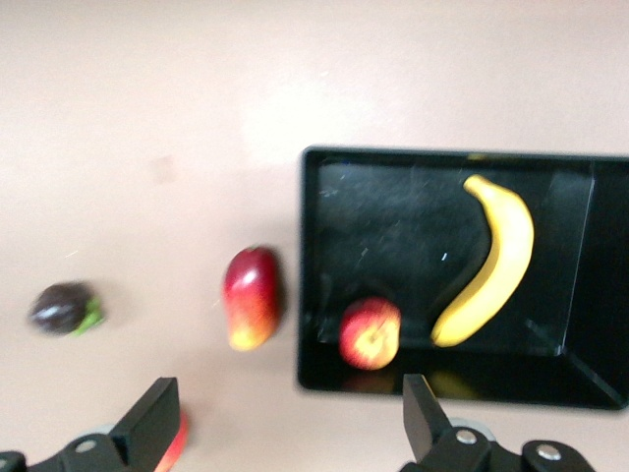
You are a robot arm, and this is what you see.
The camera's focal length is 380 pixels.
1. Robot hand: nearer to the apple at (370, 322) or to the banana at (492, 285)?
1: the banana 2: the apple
2
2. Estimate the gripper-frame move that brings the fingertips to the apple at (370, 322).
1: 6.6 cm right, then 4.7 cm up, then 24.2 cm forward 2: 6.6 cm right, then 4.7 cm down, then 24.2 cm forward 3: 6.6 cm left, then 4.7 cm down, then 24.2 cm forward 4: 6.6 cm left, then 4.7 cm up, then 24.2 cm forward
2
